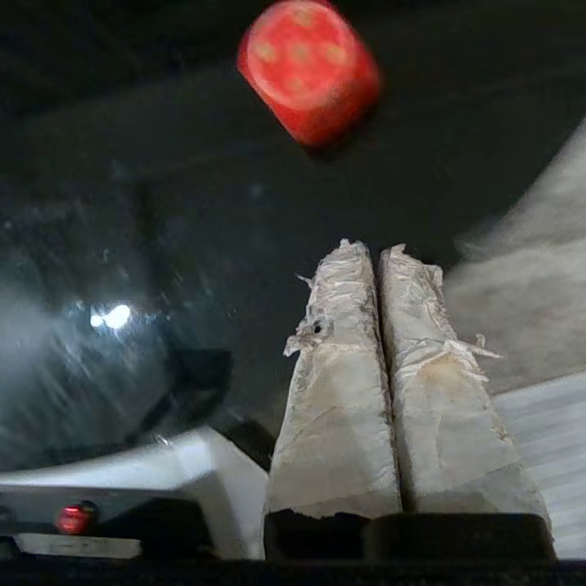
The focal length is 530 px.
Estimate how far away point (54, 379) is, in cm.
31.6
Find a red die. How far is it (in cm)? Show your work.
Location: (306, 59)
Edge pixels: (266, 102), (354, 31)
Span in pixels = √((354 − 266)² + (102 − 31)²) = 113 px
True span ≈ 5.3 cm
Depth = focal length × true span ÷ span in pixels = 530 × 5.3 ÷ 113 = 24.9 cm
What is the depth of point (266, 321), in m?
0.295
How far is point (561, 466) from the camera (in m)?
0.663
